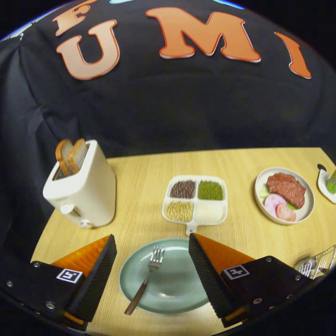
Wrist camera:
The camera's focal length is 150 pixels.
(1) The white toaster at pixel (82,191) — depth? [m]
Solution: 0.246
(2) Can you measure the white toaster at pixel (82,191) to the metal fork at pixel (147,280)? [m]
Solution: 0.230
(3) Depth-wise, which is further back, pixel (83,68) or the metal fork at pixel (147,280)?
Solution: pixel (83,68)
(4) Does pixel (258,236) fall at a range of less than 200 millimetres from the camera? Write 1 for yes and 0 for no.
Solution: 0
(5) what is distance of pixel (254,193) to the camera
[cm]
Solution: 34.8
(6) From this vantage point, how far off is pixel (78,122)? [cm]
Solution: 62.9
